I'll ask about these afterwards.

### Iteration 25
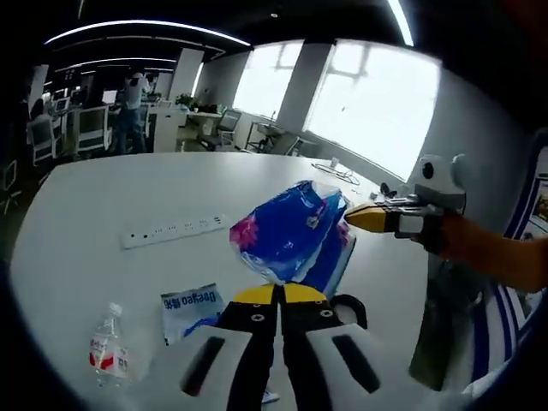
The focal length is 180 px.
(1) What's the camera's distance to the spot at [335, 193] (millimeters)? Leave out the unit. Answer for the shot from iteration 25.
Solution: 186

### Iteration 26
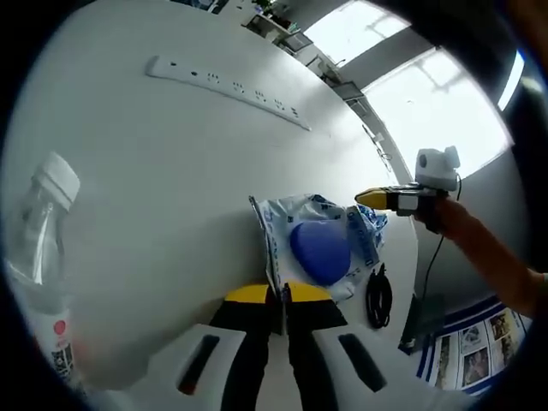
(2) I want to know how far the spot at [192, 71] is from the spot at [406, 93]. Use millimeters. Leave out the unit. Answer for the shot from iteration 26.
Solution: 2747
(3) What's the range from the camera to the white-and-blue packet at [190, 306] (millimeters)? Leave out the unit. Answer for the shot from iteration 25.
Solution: 224

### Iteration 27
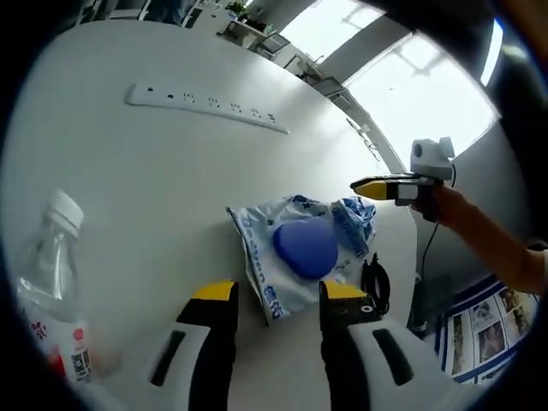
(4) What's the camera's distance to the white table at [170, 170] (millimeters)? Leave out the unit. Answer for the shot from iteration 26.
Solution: 116
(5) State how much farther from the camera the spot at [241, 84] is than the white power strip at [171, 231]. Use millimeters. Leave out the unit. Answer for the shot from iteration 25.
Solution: 3363

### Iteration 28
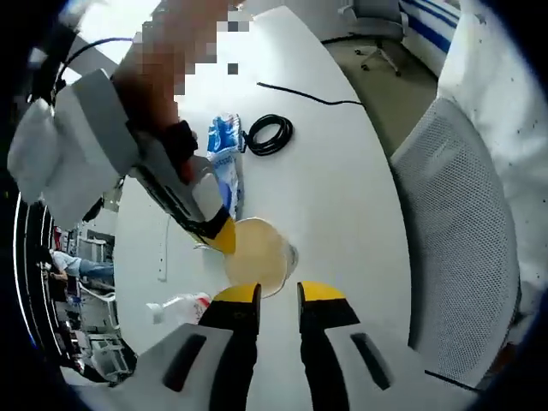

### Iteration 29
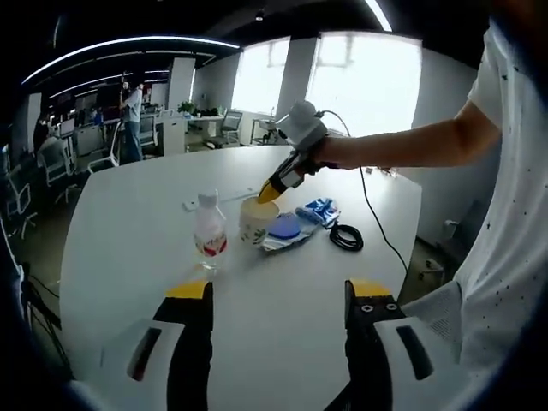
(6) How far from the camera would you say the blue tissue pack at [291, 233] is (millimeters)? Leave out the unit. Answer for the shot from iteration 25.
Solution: 144
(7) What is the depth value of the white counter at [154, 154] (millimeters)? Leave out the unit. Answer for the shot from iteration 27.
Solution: 139
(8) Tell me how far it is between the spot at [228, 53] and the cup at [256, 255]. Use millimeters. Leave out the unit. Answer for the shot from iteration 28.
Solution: 1039
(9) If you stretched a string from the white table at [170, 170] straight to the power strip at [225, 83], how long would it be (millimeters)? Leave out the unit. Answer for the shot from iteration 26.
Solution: 169
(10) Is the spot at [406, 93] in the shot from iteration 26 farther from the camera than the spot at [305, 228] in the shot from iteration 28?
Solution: yes
